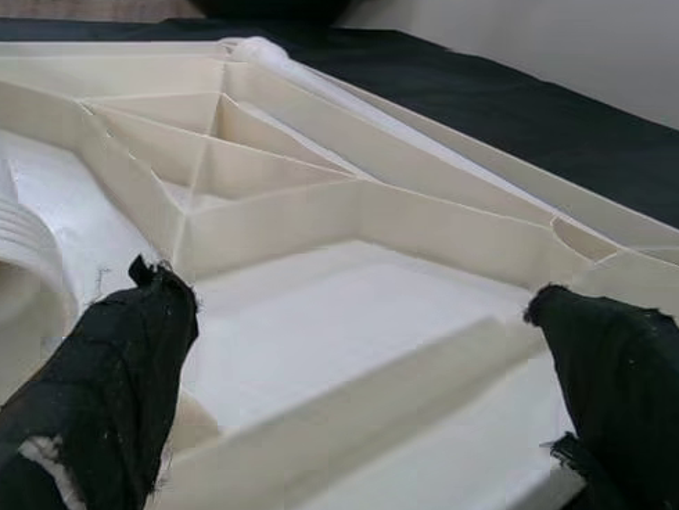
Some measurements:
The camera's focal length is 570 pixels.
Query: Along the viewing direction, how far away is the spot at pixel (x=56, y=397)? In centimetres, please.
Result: 6.2 cm.
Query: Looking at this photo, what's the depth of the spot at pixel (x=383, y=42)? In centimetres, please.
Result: 87.8 cm.
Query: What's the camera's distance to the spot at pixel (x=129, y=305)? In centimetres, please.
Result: 8.1 cm.
